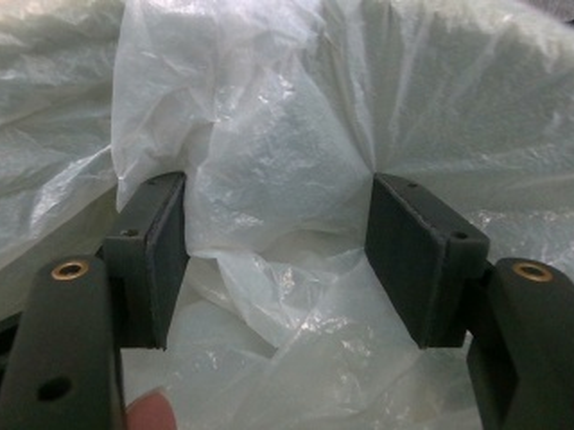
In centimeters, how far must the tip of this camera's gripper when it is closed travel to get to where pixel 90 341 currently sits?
6.2

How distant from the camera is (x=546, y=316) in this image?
67 millimetres

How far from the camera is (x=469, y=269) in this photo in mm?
82

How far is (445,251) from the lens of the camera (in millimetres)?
81

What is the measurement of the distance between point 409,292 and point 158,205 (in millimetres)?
62

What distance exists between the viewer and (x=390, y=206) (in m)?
0.103

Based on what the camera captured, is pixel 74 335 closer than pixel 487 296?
Yes

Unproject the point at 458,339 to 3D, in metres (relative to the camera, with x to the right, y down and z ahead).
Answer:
(0.037, 0.027, 0.088)

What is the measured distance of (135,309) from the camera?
0.077 m

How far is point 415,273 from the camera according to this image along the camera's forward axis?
0.092m

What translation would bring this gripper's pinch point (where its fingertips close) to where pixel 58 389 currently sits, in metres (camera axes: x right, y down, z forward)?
(-0.027, 0.028, -0.058)

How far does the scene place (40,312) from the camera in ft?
0.198

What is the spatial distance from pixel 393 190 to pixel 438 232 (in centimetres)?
2.2

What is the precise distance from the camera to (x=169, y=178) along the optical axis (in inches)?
4.10

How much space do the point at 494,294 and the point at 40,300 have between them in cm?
8.1

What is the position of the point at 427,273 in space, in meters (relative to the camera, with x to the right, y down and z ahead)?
(0.030, 0.013, 0.086)

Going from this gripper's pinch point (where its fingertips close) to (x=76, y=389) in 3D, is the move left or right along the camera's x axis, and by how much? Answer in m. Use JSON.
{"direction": "left", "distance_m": 0.023}

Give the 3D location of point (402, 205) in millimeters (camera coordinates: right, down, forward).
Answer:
(28, -2, 97)

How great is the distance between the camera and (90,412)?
0.149ft

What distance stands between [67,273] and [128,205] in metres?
0.022

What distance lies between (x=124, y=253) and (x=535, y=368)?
0.234 ft

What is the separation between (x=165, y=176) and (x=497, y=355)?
3.42 inches

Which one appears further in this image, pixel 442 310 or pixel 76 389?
pixel 442 310
